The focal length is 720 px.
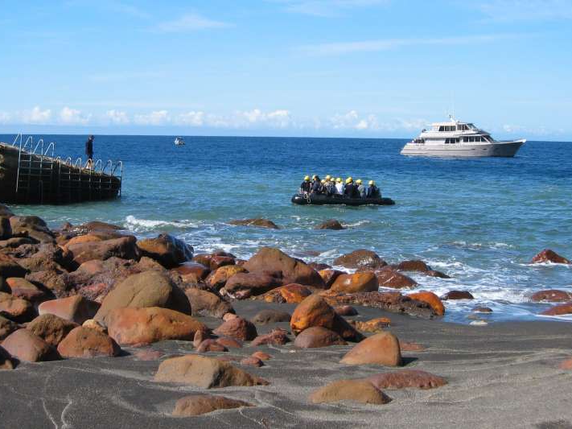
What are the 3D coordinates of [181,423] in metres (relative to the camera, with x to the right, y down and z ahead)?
(-0.75, 1.50, 5.16)

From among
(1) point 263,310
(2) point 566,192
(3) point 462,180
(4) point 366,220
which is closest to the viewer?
(1) point 263,310

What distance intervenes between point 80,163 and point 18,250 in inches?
779

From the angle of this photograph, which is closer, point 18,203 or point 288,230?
point 288,230

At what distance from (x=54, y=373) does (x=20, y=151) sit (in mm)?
24211

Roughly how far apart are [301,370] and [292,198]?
23946 mm

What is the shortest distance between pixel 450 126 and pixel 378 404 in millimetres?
71442

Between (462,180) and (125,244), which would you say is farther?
(462,180)

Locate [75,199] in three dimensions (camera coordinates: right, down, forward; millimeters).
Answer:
(-8895, -645, 30385)

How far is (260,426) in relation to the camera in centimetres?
515

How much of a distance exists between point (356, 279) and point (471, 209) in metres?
17.7

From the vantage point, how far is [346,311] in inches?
427

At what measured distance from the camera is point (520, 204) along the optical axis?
3183 cm

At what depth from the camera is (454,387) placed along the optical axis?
21.0ft

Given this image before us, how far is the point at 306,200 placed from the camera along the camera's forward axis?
98.5ft

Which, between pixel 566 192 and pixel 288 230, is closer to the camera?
pixel 288 230

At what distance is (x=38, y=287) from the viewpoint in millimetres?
10665

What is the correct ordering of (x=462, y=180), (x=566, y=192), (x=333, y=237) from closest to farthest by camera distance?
(x=333, y=237) → (x=566, y=192) → (x=462, y=180)

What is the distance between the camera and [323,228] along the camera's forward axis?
918 inches

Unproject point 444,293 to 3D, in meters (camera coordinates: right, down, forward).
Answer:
(2.87, 1.43, 13.15)

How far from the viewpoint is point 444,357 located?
7941mm

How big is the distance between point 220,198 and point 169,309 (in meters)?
24.2

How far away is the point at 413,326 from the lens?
10200 millimetres
